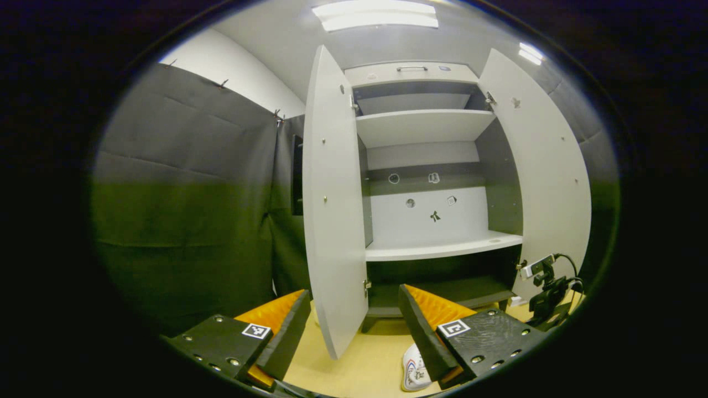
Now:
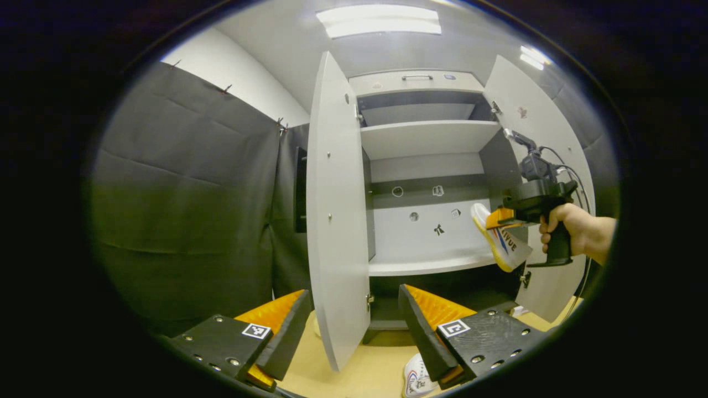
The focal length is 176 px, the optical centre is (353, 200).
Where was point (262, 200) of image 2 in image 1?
[261, 190]
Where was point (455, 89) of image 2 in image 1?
[450, 80]
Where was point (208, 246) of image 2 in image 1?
[208, 238]
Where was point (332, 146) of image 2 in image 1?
[328, 133]
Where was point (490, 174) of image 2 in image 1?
[486, 162]
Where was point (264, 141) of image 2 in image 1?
[262, 133]
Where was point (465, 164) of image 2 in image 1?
[460, 152]
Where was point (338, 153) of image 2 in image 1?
[333, 141]
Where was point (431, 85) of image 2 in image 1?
[426, 76]
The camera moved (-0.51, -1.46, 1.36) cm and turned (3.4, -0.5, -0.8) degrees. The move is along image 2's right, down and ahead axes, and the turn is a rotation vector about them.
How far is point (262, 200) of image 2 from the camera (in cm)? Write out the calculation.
In image 1: (261, 190)
Lens distortion: too large to triangulate
Depth: about 96.1 cm
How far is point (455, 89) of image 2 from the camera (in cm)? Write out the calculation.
In image 1: (450, 80)
Lens distortion: too large to triangulate
Depth: about 47.9 cm
